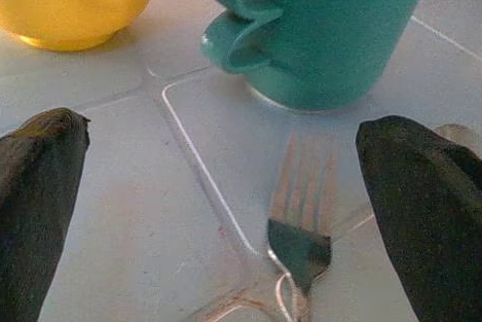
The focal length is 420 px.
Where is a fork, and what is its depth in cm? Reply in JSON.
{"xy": [303, 195], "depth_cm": 15.9}
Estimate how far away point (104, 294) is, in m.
0.125
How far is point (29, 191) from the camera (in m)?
0.069
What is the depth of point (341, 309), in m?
0.127
